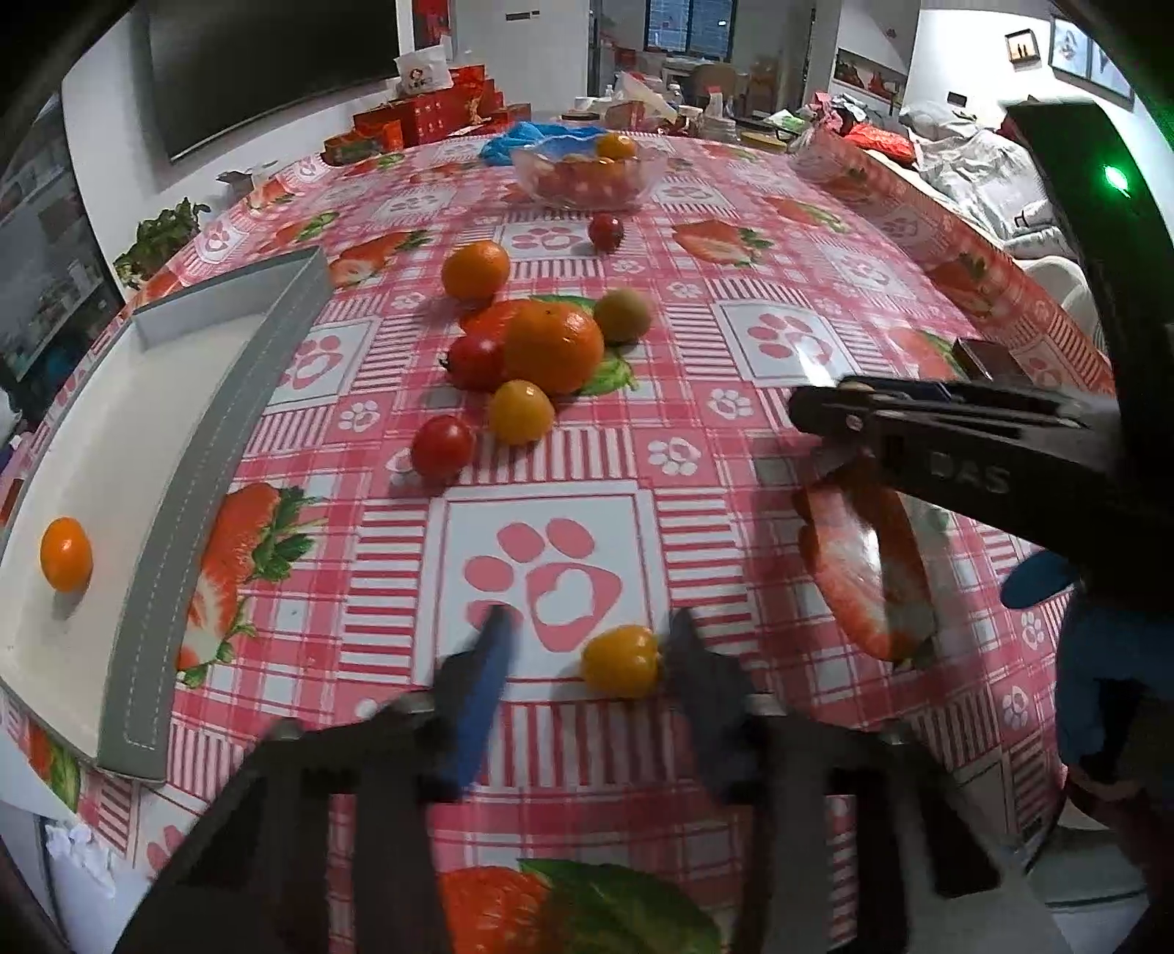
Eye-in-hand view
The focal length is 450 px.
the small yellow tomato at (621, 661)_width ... 2.1 centimetres
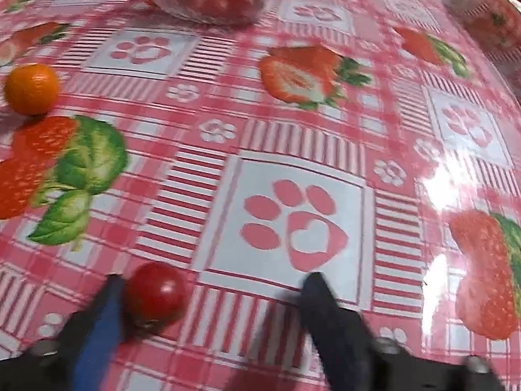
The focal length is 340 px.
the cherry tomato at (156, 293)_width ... 2.3 centimetres
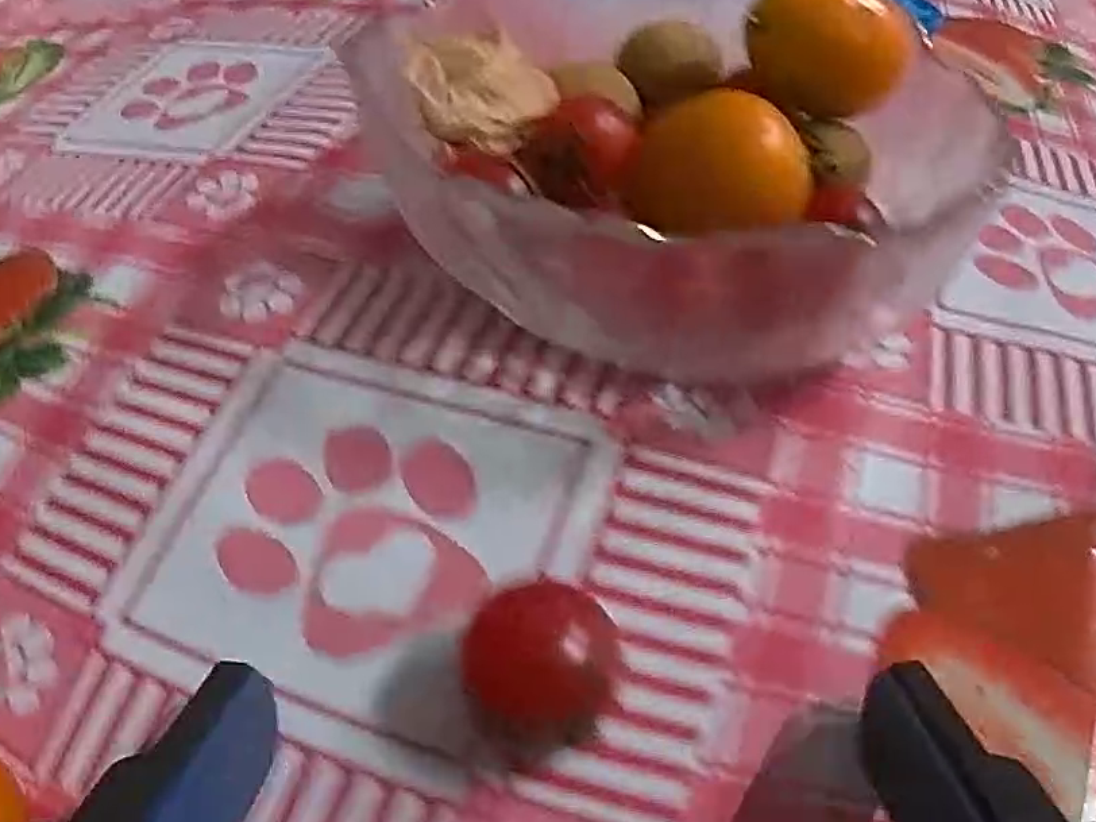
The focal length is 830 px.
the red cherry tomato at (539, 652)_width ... 2.3 centimetres
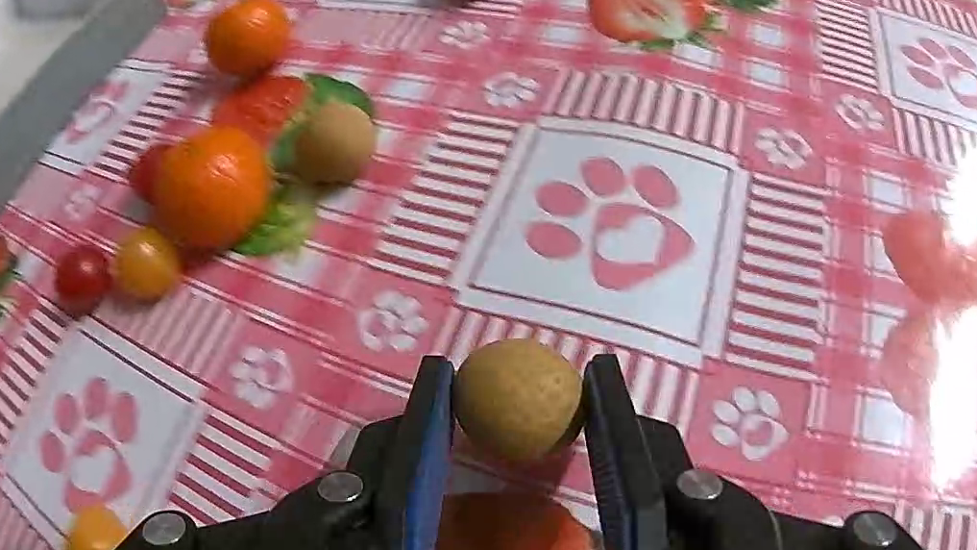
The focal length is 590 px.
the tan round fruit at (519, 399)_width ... 2.4 centimetres
